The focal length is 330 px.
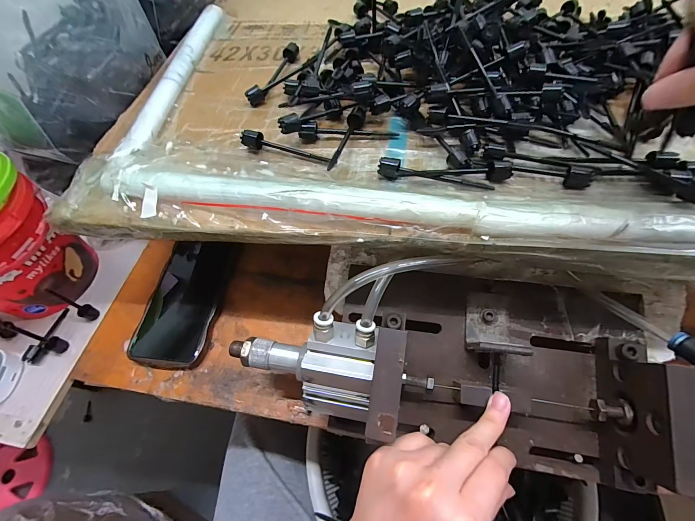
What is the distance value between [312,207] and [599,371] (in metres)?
0.261

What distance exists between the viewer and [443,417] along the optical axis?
268mm

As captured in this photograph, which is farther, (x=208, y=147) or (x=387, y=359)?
(x=208, y=147)

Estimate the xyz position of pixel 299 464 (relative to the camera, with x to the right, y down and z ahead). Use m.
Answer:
(-0.064, 0.275, 0.439)

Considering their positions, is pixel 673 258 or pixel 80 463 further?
pixel 80 463

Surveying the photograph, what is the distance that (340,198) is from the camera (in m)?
0.234

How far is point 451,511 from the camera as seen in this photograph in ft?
0.543

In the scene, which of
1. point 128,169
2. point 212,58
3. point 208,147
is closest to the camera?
point 128,169

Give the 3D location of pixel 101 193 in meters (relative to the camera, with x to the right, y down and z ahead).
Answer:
(-0.205, -0.056, 0.271)

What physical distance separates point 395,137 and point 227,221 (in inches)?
6.30

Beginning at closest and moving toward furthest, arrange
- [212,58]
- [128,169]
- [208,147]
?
[128,169], [208,147], [212,58]

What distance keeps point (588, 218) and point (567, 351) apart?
0.395 ft

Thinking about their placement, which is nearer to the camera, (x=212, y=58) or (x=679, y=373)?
(x=679, y=373)

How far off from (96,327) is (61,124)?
215 millimetres

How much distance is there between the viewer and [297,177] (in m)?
0.263

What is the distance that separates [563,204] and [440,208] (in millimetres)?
84

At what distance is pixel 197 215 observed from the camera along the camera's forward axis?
25.8 centimetres

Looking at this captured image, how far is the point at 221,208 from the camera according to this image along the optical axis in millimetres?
255

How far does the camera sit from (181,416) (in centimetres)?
103.8

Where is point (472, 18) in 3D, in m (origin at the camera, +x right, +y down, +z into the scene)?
(0.112, -0.217, 0.291)

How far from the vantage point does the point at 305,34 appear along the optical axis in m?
0.405

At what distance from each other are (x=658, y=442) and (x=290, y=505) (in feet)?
1.227

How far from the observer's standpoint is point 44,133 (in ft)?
1.020
